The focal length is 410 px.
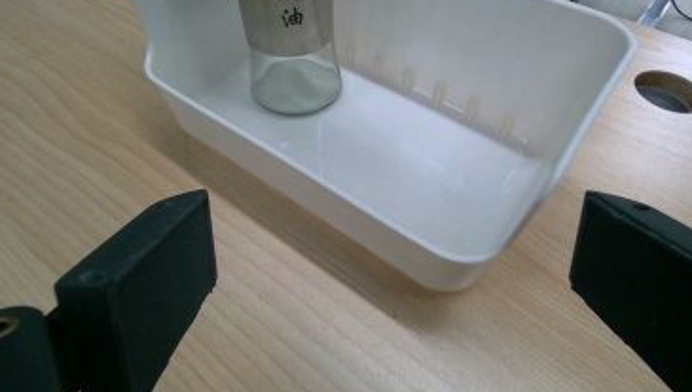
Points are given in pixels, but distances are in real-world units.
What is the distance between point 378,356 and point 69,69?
31.2 cm

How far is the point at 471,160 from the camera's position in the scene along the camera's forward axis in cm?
25.6

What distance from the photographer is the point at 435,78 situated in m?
0.28

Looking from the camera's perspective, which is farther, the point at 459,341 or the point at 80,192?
the point at 80,192

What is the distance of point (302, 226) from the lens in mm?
232

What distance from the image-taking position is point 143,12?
0.736 feet

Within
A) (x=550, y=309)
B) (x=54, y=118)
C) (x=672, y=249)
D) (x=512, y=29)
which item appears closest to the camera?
(x=672, y=249)

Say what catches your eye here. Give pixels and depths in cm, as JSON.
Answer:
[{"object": "white plastic tub", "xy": [486, 82], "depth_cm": 25.4}, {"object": "oil dispenser bottle", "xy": [289, 48], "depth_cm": 23.6}]

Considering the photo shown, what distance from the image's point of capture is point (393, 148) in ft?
0.86

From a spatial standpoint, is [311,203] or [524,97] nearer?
[311,203]

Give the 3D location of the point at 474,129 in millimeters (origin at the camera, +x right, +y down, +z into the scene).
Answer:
(86, -44, 270)

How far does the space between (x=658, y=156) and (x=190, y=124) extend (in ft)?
0.98

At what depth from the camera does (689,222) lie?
9.12 inches

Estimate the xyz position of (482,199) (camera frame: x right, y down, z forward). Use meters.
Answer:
(0.080, 0.002, 0.240)

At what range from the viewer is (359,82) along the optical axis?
300 mm

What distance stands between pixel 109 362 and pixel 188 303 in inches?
0.86

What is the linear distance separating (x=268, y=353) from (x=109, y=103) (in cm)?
21.8

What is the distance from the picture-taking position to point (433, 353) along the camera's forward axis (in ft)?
0.62
